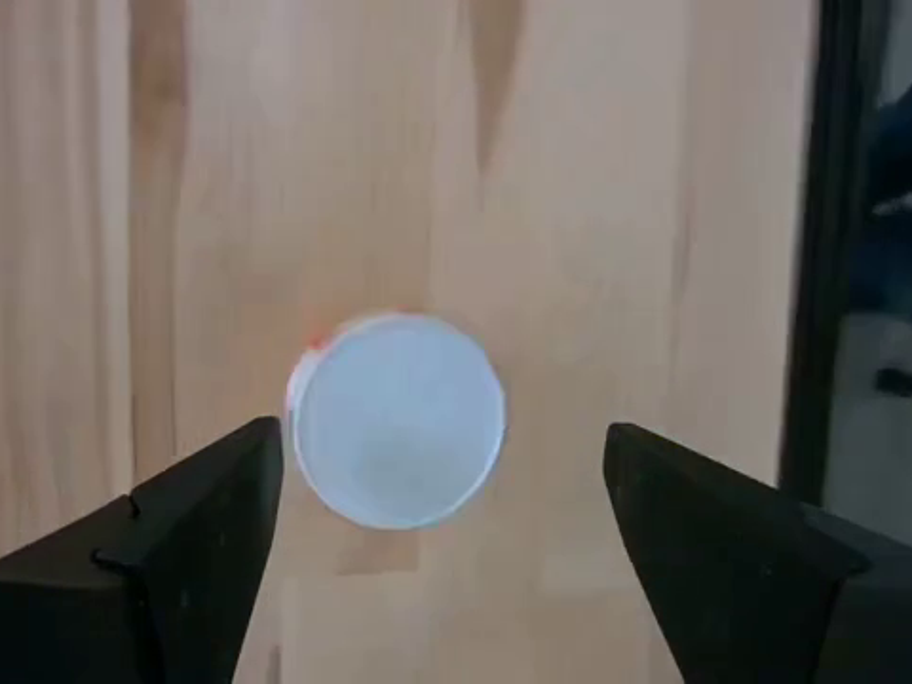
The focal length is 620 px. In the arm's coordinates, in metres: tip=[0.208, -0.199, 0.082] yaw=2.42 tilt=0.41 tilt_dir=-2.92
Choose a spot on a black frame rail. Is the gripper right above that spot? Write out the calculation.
Black frame rail: pixel (836, 247)
Going straight down, the gripper lands at: (422, 436)
Error right in the picture ≈ 0.183 m
Error up in the picture ≈ 0.054 m
Picture right, in the arm's axes = (cos(yaw), sin(yaw)) = (cos(2.42), sin(2.42)) = (-0.751, 0.661)
Picture up, in the arm's axes = (-sin(yaw), cos(yaw)) = (-0.661, -0.751)
Move = error right * picture right + error up * picture up = 0.183 * (-0.751, 0.661) + 0.054 * (-0.661, -0.751) = (-0.173, 0.080) m
Target = tip + move = (0.208, -0.199) + (-0.173, 0.080) = (0.035, -0.119) m
Length of the move = sqrt((-0.173)^2 + 0.080^2) = 0.191 m
Lined up (within 0.02 m)? 0.191 >= 0.02, so no
